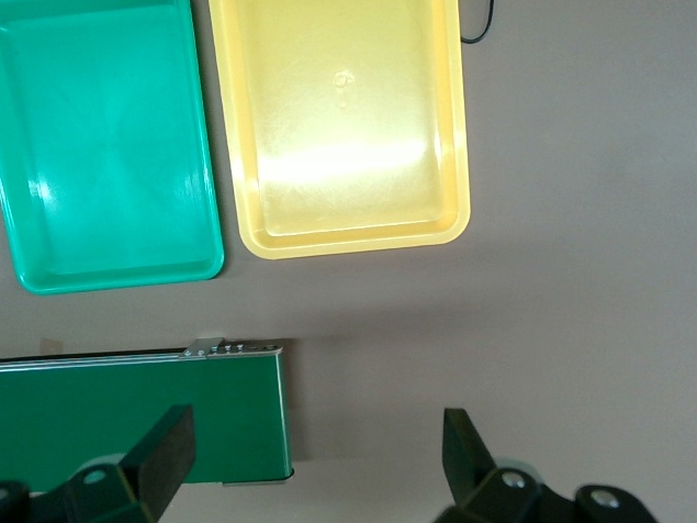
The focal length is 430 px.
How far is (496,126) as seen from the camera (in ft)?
1.62

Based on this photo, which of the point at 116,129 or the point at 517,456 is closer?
the point at 116,129

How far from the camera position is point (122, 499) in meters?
0.10

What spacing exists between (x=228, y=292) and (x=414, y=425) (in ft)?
0.96

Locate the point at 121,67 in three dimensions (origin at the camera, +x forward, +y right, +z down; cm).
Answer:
(49.2, -26.5, -22.6)

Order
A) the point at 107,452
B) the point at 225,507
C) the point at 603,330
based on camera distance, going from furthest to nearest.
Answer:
the point at 225,507 → the point at 603,330 → the point at 107,452

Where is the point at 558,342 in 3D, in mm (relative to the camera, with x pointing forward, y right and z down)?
(529, 263, 101)

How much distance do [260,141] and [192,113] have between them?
3.36 inches

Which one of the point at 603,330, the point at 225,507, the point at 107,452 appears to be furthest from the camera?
the point at 225,507

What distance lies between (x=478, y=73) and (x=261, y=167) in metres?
0.27

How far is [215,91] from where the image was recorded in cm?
49.2

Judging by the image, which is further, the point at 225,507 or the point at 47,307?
the point at 225,507

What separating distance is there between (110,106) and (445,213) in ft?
1.36

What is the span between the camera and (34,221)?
0.52 metres

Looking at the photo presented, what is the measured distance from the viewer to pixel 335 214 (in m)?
0.51

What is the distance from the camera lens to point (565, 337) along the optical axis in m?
0.53

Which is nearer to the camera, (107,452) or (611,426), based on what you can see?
(107,452)

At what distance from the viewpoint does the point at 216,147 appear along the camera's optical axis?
0.50 metres

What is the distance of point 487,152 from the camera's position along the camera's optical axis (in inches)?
19.60

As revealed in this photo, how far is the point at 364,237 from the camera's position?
0.49 meters

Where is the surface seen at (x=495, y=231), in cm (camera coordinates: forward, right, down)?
(51.1, 17.7, -3.6)

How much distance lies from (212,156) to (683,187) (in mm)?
561

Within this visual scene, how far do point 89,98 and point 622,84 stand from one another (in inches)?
24.48
